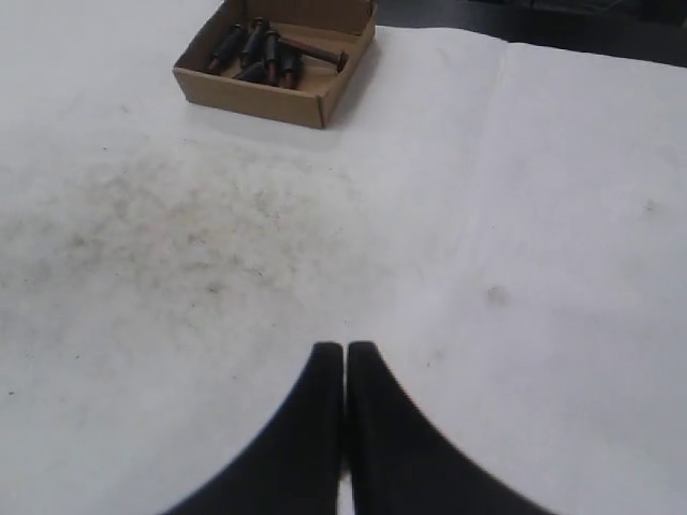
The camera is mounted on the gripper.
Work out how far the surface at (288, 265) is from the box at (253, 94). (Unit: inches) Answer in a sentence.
The estimated distance from the box at (253, 94) to the surface at (288, 265) is 6.9 inches.
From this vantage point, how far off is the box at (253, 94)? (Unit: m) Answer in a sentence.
From where the picture was taken, the box at (253, 94) is about 0.489 metres away.
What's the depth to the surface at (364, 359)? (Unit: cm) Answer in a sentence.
Measured from the camera, the surface at (364, 359) is 10.5 centimetres away.
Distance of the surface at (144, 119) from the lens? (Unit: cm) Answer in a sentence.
Measured from the camera, the surface at (144, 119) is 52.1 centimetres away.
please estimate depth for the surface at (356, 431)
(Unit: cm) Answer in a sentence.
The depth of the surface at (356, 431) is 9.3 centimetres.
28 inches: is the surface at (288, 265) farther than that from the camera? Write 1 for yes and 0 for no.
0
